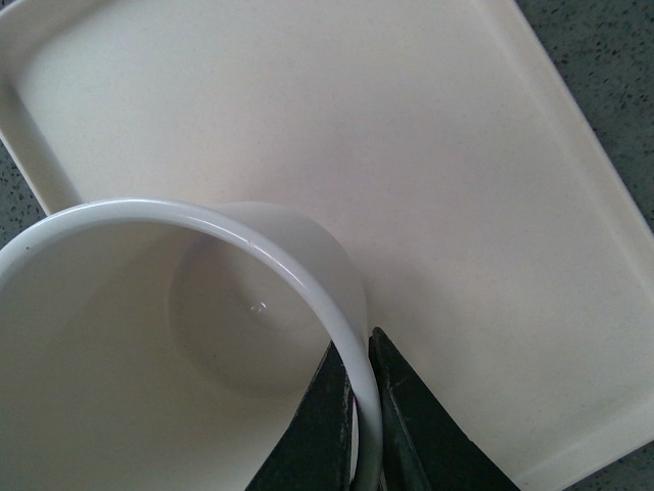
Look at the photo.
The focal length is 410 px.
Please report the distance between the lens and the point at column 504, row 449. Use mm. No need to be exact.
185
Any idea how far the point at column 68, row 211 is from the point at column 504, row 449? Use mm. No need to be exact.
196
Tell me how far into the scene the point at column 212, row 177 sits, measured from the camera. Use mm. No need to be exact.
184
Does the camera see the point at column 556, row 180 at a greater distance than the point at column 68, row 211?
Yep.
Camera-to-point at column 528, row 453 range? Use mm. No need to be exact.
185
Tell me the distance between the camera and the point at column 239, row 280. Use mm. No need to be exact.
173
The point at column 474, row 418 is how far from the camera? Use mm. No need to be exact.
185
